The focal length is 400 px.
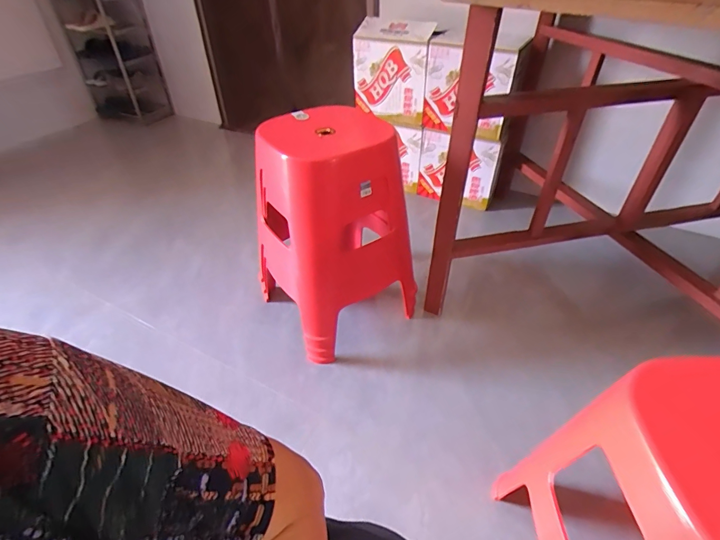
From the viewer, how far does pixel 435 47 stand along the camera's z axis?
141.0 cm

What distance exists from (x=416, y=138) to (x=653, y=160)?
806mm

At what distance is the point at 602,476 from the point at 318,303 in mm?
696

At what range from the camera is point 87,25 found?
2.098m

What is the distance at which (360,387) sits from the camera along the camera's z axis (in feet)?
3.289

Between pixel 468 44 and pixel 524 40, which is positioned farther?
pixel 524 40

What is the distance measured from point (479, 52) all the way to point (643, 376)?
0.603 m

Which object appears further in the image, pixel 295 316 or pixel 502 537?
pixel 295 316

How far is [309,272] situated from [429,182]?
3.021 ft

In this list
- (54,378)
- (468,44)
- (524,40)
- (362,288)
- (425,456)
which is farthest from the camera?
(524,40)

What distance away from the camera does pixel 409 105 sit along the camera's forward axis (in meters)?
1.568

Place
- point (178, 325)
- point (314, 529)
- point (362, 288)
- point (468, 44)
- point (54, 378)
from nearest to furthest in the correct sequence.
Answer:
1. point (54, 378)
2. point (314, 529)
3. point (468, 44)
4. point (362, 288)
5. point (178, 325)

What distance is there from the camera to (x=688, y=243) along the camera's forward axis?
1370mm

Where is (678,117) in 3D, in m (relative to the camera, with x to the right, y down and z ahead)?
(0.775, -0.371, 0.970)

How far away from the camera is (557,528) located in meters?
0.573

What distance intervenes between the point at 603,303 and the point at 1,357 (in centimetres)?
166.6

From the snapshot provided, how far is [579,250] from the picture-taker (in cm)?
141.5

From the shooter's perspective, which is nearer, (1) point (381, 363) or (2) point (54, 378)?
(2) point (54, 378)

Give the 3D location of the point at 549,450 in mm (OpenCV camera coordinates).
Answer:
(302, 287, 632)

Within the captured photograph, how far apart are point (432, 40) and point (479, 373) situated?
3.744ft

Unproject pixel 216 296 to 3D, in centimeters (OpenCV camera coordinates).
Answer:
(-49.6, 9.0, 137.4)

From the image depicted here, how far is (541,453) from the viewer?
660mm

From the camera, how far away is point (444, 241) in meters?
1.059
